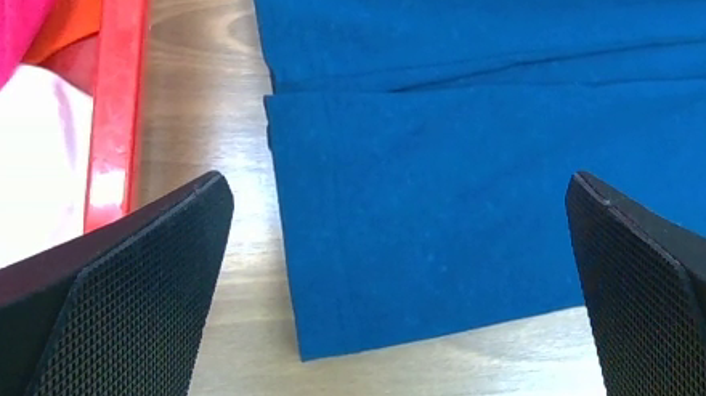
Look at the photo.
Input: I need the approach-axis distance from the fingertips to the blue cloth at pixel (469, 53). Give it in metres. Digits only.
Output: 0.134
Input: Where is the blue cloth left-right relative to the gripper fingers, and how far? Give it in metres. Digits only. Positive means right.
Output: 0.030
